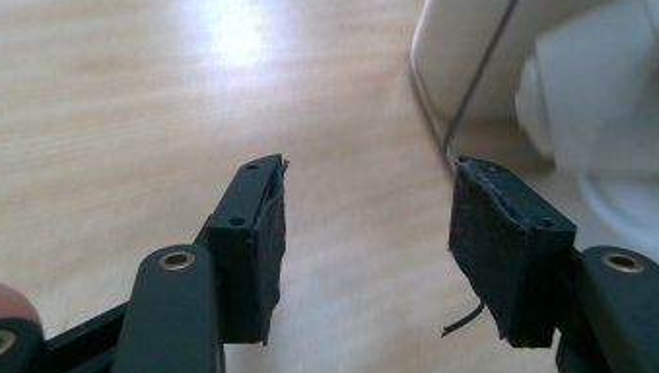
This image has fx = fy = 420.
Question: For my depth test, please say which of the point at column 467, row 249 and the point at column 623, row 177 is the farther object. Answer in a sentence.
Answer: Of the point at column 467, row 249 and the point at column 623, row 177, the one sitting further away is the point at column 623, row 177.

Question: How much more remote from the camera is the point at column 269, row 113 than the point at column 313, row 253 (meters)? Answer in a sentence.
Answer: The point at column 269, row 113 is more remote from the camera than the point at column 313, row 253 by 0.032 m.

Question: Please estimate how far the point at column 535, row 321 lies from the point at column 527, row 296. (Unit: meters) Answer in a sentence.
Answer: The actual distance between the point at column 535, row 321 and the point at column 527, row 296 is close to 0.006 m.

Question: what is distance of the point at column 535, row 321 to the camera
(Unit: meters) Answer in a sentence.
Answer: From the lens, the point at column 535, row 321 is about 0.077 m away.

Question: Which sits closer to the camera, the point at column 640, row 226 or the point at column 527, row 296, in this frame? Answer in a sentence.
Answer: For the point at column 640, row 226 versus the point at column 527, row 296, closer to the camera is the point at column 527, row 296.

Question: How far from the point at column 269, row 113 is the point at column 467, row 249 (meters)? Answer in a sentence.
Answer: From the point at column 467, row 249 to the point at column 269, row 113 it is 0.102 m.

